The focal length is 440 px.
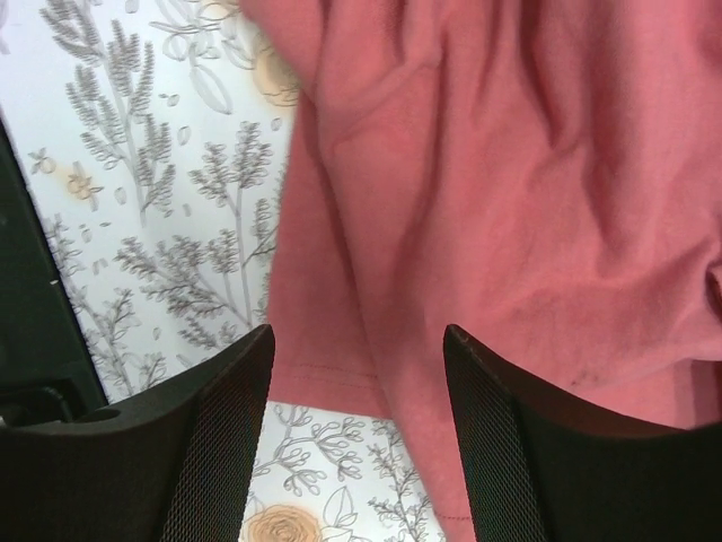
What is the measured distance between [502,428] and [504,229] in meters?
0.109

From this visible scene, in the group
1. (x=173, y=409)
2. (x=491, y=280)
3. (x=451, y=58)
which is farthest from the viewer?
(x=491, y=280)

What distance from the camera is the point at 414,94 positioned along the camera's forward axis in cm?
16.4

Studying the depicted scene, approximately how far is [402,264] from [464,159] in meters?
0.047

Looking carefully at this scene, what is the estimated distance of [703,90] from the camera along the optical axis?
0.538 feet

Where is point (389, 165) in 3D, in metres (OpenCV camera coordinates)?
(0.011, -0.042, 0.169)

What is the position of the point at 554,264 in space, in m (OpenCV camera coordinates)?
(0.080, -0.005, 0.183)

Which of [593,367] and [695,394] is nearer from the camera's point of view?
[593,367]

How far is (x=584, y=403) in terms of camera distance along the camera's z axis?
0.083m

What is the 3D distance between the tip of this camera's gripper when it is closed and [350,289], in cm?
4.0

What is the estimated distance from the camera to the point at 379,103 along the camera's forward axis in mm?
159

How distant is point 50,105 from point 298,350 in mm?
138

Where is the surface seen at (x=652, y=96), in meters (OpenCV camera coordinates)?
(0.106, -0.066, 0.160)

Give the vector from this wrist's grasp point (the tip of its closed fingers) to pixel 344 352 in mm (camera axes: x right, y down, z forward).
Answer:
(-6, 15, 47)

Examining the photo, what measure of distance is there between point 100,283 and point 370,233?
11.9 cm

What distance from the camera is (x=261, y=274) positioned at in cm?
18.8

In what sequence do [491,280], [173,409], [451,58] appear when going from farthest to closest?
[491,280] → [451,58] → [173,409]

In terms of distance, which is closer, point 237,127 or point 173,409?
point 173,409

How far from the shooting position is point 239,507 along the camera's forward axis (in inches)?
4.20

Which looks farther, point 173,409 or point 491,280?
point 491,280

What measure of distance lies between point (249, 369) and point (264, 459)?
0.119m

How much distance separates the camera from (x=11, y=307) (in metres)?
0.194

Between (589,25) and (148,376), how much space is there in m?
0.225

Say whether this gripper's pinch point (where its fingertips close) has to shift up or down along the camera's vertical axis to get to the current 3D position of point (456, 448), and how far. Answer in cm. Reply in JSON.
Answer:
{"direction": "down", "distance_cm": 5.9}

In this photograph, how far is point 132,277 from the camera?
0.619ft

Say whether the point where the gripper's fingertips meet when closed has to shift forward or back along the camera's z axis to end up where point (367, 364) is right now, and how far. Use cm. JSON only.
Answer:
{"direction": "forward", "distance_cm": 4.8}

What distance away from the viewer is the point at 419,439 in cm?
19.4
